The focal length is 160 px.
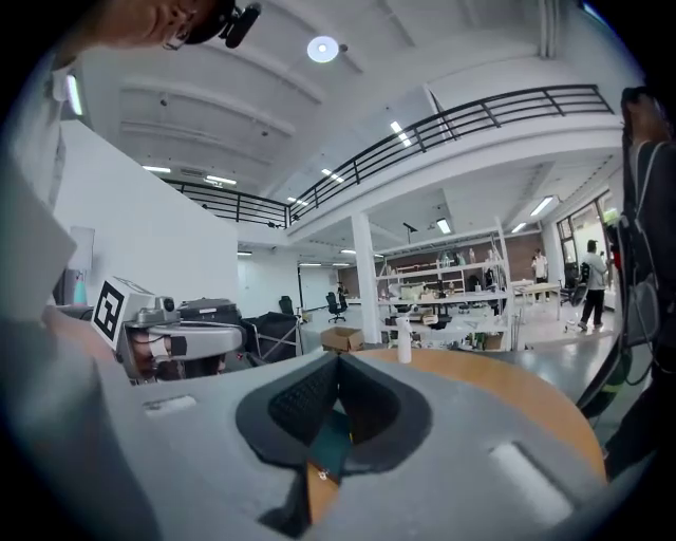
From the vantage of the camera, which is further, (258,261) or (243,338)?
(258,261)

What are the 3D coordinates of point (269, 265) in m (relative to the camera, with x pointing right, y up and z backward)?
(-2.296, 0.174, -4.977)

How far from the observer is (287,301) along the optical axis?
5056mm

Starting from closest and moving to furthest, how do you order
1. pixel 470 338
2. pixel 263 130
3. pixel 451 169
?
pixel 451 169
pixel 470 338
pixel 263 130

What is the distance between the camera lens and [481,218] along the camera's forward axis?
131.18 inches

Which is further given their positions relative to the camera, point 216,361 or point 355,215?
point 355,215

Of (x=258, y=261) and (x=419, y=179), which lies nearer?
(x=419, y=179)

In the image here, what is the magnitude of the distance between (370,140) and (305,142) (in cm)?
210.9

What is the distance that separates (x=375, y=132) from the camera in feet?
13.216

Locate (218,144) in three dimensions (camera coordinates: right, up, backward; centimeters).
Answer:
(-389.4, 406.2, -353.5)

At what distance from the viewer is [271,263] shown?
504.1cm

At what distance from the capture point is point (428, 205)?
2985mm

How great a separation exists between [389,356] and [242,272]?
15.960ft

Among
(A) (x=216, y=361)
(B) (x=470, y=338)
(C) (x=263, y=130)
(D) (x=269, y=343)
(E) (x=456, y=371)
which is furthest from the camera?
(C) (x=263, y=130)

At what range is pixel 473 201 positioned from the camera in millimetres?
2574

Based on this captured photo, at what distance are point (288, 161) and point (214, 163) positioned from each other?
2.959m

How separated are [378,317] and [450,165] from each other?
2556 millimetres

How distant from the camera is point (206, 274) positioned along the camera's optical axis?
156.6 centimetres

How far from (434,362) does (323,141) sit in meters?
4.905

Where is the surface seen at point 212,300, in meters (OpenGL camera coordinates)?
(-1.140, -0.266, -1.199)

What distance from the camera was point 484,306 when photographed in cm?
433.8

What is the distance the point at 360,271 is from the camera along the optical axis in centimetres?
269.4

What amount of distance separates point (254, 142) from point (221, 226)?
167.90 inches
